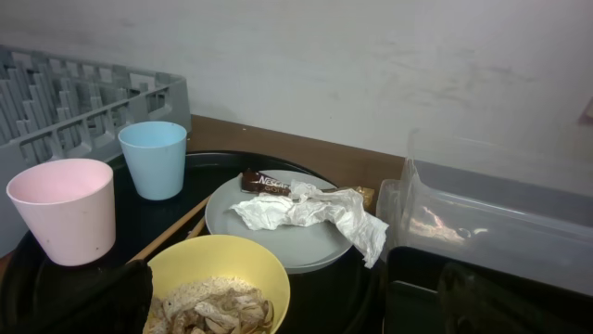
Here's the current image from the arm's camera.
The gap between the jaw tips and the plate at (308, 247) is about 25.8cm.
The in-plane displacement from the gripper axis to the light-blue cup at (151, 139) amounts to 19.2cm to the left and 6.2cm down.
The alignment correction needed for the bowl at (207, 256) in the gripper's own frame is 8.1cm to the left and 11.9cm down.
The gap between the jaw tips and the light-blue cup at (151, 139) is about 36.4cm.
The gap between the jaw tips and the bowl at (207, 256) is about 20.3cm.
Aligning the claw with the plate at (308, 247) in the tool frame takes 1.5cm to the right and 15.7cm down.
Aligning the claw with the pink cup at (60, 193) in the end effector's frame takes 22.9cm to the left and 7.4cm down.
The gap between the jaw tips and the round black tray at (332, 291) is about 22.4cm.
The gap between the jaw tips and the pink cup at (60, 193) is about 30.1cm.
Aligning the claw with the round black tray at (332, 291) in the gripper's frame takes 3.7cm to the right and 16.5cm down.
